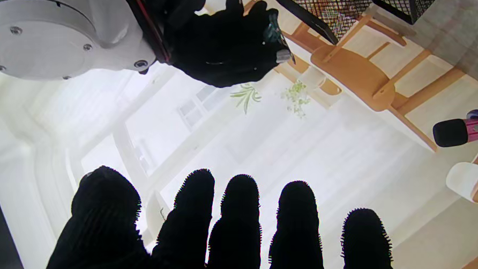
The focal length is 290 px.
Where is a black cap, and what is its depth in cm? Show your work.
Position in the image: (449, 129)
Endpoints: (448, 120), (452, 146)
Size in the image = sqrt((452 - 448)^2 + (146 - 120)^2) = 26 px
Physical size: about 1.6 cm
Distance from the camera = focal length * physical size / size in the image = 290 * 1.6 / 26 = 17.8 cm
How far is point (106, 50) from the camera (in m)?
0.239
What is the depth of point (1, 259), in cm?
256.2
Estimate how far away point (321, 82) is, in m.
0.526
